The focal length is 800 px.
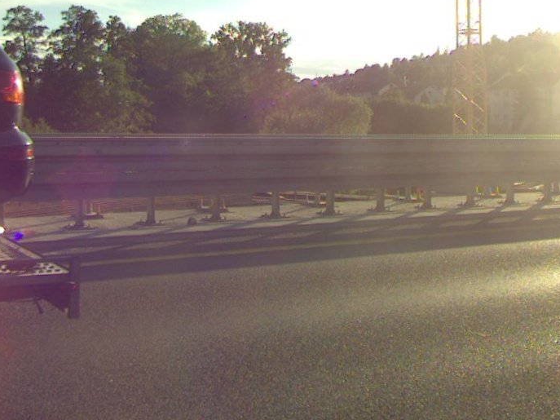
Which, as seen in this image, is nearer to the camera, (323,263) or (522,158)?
(323,263)

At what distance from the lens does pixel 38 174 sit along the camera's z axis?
480cm

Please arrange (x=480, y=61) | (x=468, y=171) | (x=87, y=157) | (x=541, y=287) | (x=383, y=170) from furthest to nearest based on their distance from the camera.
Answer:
(x=480, y=61) > (x=468, y=171) > (x=383, y=170) > (x=541, y=287) > (x=87, y=157)

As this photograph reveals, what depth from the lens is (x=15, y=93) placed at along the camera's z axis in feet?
15.2

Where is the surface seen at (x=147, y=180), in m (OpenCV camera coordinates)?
(-0.88, -0.19, 5.29)

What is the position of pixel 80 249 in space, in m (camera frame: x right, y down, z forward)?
(-1.26, 0.24, 5.04)

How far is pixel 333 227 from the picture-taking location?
1050 centimetres

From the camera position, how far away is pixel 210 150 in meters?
10.8

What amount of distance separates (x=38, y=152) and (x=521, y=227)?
7.84m

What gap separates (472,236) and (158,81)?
233 inches

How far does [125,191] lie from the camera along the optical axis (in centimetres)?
532

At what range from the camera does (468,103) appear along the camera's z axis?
70.6 m

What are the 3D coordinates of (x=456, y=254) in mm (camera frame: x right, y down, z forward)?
(1896, 438, 8946)

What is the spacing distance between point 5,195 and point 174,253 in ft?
3.91

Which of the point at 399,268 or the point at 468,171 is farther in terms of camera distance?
the point at 468,171

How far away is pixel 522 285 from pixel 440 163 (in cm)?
623

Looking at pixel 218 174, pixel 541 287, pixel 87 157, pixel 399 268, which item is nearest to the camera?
pixel 87 157

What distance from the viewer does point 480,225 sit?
11290 mm

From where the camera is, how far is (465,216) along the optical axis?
12.1 m

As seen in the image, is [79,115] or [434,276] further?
[434,276]

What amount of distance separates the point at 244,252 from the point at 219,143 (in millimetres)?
2599

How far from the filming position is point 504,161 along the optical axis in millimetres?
14071

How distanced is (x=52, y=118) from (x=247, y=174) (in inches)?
244
